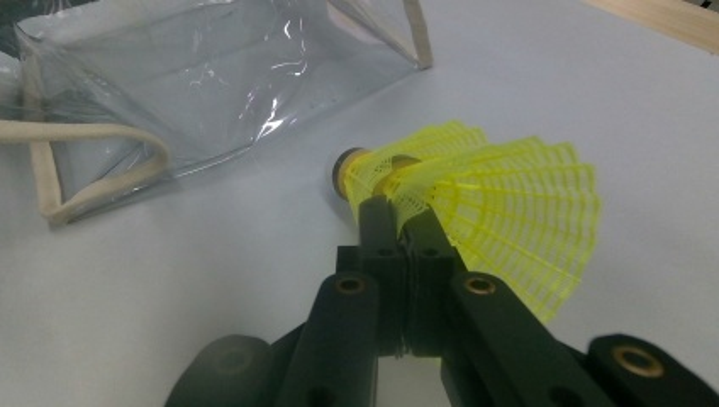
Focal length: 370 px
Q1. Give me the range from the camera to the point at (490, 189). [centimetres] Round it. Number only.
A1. 15

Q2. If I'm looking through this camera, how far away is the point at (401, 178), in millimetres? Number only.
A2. 126

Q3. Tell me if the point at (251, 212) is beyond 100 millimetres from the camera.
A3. yes

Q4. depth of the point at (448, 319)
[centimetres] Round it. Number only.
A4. 7

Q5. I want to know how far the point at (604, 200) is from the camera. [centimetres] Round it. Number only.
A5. 18

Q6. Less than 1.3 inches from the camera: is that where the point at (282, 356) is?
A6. no

